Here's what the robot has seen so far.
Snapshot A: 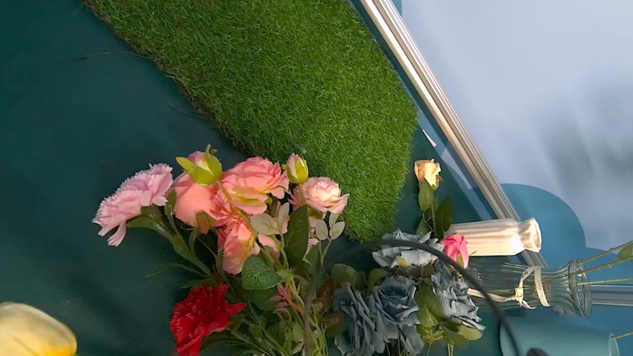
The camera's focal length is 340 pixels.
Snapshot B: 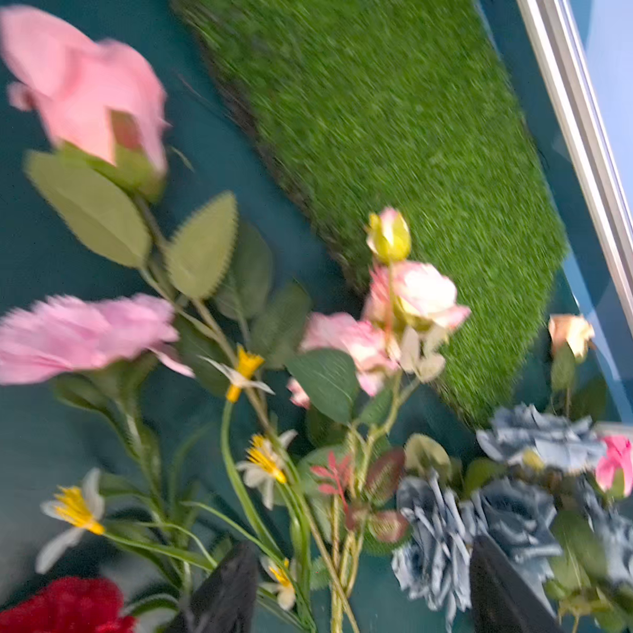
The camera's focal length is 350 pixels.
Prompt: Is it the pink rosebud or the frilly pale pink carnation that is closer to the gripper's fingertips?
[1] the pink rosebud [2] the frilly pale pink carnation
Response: [2] the frilly pale pink carnation

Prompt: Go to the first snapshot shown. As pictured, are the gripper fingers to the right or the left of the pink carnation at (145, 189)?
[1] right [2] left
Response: [1] right

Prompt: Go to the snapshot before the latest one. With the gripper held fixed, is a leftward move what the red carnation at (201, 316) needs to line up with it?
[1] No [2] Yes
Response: [1] No

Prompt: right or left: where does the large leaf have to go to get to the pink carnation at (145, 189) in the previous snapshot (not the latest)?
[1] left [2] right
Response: [1] left

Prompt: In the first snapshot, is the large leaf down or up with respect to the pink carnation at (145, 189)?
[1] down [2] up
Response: [1] down

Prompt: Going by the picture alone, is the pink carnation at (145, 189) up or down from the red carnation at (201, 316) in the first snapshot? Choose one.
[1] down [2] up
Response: [2] up

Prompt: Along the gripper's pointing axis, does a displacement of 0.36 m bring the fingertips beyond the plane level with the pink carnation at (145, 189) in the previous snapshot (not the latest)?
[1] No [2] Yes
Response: [2] Yes

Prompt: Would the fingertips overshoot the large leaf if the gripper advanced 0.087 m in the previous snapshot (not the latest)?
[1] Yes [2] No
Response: [2] No

